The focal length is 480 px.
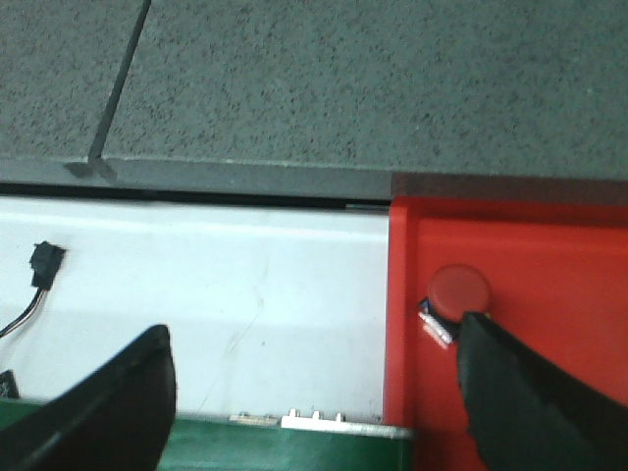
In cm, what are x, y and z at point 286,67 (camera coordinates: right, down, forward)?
(-1.8, -11.7, 36.2)

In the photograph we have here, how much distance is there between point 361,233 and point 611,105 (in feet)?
0.64

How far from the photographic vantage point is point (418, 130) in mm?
328

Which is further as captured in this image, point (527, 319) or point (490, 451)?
point (527, 319)

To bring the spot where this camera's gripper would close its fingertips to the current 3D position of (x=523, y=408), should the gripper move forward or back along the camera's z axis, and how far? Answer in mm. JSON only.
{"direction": "back", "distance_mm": 31}

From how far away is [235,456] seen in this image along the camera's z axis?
0.933 ft

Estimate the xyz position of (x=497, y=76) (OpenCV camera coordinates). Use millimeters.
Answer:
(129, -103, 336)

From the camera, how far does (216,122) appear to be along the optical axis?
0.35 m

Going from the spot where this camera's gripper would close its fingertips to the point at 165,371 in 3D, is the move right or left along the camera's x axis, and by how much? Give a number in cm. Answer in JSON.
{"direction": "left", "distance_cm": 3.5}

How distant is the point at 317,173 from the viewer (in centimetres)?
33.4

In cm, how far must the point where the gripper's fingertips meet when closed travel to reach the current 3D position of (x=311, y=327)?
26.7

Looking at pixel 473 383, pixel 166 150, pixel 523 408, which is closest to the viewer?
pixel 523 408

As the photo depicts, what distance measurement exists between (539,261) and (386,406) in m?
0.16

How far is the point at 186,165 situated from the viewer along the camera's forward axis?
345 millimetres

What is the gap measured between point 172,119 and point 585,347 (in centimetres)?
33.9

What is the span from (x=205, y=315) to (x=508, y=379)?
1.085 ft

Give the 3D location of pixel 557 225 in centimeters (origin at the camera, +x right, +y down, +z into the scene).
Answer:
(19.4, 0.1, 38.2)

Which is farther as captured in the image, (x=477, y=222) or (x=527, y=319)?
(x=477, y=222)

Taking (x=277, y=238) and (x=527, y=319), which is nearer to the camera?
(x=527, y=319)

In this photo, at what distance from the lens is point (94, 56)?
0.39 m

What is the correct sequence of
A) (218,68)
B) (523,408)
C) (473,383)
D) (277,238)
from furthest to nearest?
(277,238)
(218,68)
(473,383)
(523,408)

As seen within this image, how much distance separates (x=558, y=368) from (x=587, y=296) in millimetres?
318

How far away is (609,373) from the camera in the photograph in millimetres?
338

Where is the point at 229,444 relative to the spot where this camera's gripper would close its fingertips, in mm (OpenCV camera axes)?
(-51, 98, 171)

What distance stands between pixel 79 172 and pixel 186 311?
136 millimetres

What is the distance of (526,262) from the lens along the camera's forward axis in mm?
375

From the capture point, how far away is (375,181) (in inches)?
13.19
